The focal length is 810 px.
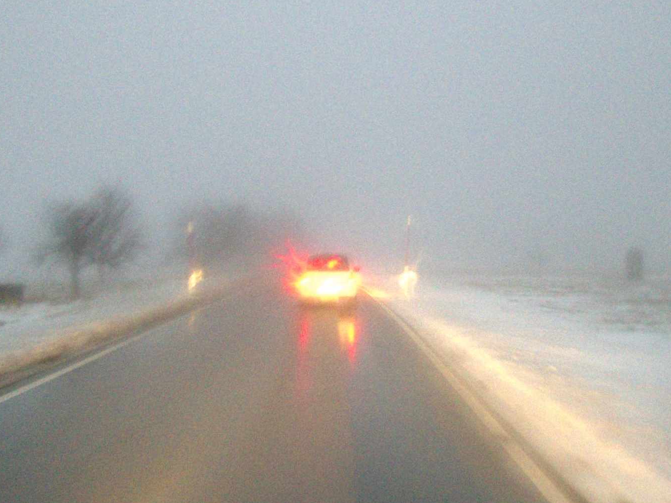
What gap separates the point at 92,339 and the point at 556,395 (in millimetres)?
7907

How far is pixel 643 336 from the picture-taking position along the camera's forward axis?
15174 mm

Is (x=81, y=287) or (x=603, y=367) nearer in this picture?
(x=603, y=367)

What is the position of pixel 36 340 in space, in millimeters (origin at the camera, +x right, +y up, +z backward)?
(-4444, -1261, -12131)

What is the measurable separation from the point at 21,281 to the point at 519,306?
558 inches

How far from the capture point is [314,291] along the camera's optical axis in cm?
2157

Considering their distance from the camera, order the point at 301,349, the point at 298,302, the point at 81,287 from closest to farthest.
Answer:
the point at 301,349, the point at 298,302, the point at 81,287

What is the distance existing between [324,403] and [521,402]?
2.01m

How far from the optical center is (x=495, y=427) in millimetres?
6912

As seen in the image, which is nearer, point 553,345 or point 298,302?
point 553,345

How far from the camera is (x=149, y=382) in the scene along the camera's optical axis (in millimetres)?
9110

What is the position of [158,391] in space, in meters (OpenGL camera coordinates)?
(-1.86, -1.40, -8.54)

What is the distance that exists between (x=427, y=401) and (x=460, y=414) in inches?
25.4

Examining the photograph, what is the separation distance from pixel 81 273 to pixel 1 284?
8.13 metres

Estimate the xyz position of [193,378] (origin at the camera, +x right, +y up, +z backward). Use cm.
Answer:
(-164, -141, -942)

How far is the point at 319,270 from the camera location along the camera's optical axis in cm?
2169

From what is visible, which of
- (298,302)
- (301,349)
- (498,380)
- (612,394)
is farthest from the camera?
(298,302)

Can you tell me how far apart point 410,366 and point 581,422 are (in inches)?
140

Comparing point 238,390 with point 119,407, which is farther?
point 238,390

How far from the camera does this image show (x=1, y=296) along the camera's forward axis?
22.5 metres

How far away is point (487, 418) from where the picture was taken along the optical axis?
731 centimetres

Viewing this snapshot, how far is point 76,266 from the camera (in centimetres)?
3047

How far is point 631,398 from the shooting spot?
8.32 metres
